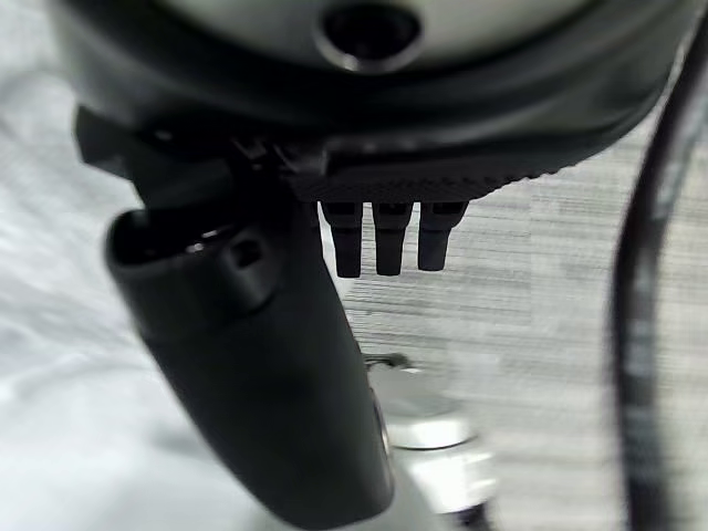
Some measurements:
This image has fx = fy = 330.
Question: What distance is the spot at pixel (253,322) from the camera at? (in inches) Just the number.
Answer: 2.5

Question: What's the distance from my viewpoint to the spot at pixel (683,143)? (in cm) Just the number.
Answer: 7.1

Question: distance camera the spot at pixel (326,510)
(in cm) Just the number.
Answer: 9.4

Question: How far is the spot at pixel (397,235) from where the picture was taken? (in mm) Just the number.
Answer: 159

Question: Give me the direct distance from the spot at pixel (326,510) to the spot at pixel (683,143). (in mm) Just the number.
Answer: 125

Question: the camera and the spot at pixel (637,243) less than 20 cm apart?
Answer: yep

